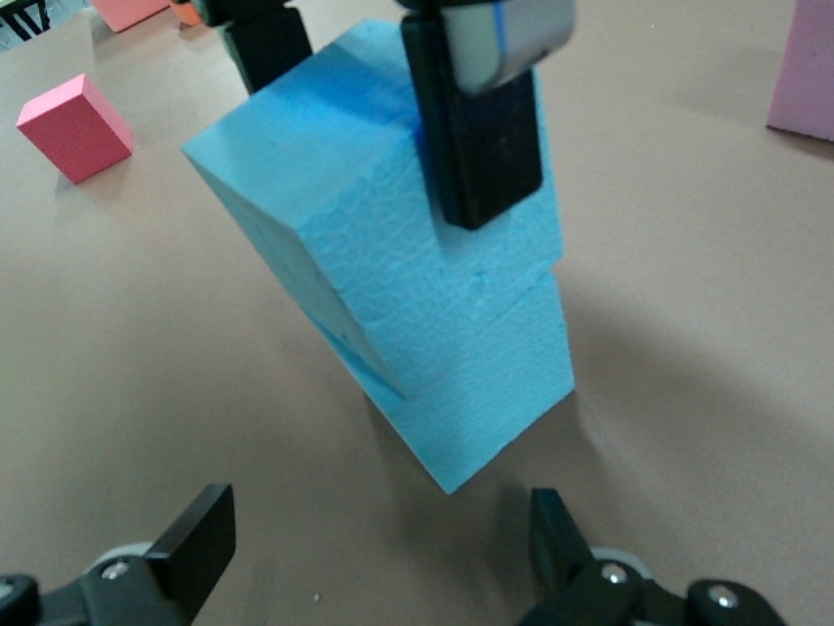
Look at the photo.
Taken left-right from the claw, the blue block at <314, 168> is located 0.4 in left.
The range from the camera to the blue block at <314, 168> is 3.7 in.
According to the wrist camera, the blue block at <314, 168> sits relative to the claw's center line at 3.7 in up.
